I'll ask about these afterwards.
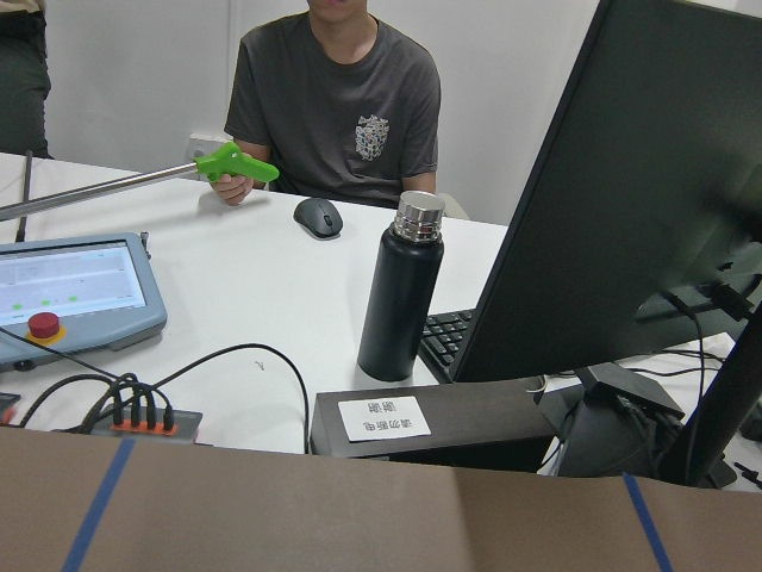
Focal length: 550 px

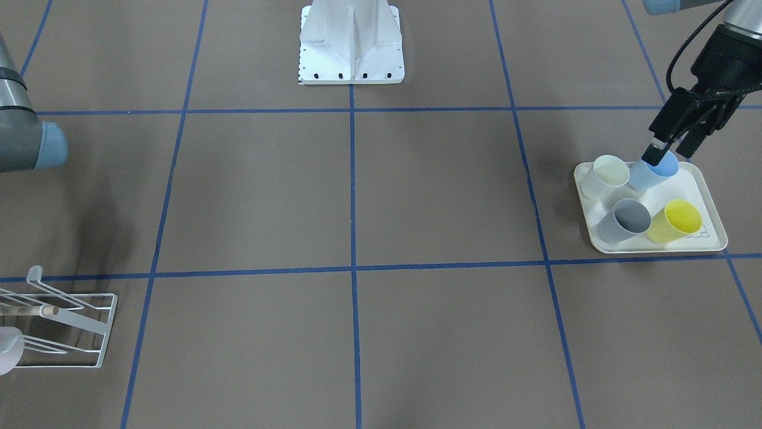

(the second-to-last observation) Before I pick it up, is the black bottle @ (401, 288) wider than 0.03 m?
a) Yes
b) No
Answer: a) Yes
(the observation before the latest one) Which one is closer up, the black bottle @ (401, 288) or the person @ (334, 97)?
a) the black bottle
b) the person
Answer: a) the black bottle
